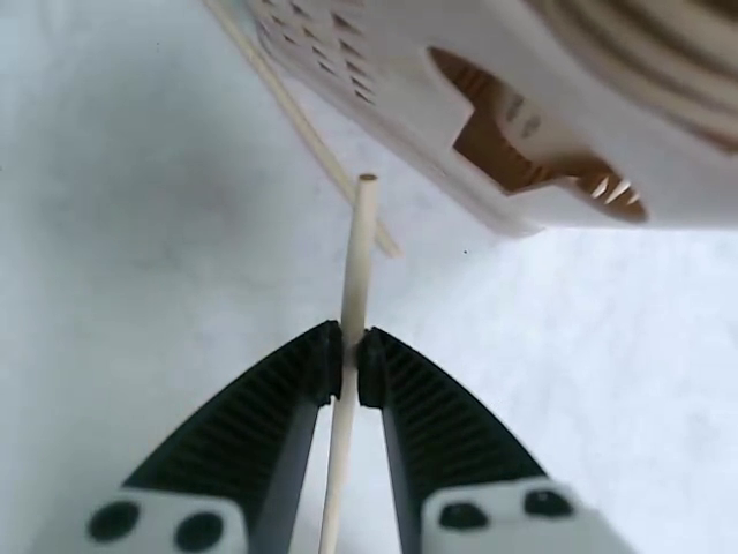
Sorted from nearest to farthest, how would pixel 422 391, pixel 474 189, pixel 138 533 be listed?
pixel 138 533
pixel 422 391
pixel 474 189

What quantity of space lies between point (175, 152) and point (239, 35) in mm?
55

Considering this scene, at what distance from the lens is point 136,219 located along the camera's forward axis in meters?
0.218

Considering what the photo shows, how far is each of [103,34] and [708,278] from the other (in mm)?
269

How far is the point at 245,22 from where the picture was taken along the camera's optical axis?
21.4 centimetres

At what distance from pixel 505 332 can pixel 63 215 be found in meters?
0.191

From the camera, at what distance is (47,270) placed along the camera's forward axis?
220 mm

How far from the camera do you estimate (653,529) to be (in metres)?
0.221

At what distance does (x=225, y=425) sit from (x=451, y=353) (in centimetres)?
13.3

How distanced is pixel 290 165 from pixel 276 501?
0.502ft

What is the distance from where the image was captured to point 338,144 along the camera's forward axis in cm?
21.4

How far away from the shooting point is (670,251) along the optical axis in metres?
0.213

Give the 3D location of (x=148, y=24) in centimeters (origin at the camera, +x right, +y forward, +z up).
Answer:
(-9.6, 21.6, 10.4)

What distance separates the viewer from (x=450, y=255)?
215 mm

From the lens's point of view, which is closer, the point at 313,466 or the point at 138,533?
the point at 138,533

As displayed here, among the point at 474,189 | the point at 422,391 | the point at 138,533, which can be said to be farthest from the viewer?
the point at 474,189

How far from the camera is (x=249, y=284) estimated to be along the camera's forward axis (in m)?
0.217

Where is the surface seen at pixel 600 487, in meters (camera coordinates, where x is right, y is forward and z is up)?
(0.093, 0.221, -0.089)

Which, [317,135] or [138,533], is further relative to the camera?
[317,135]

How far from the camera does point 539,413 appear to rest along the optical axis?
0.719ft

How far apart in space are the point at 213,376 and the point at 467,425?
14.7cm

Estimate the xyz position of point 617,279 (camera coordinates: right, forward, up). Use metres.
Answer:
(0.098, 0.215, -0.001)

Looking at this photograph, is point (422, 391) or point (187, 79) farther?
point (187, 79)
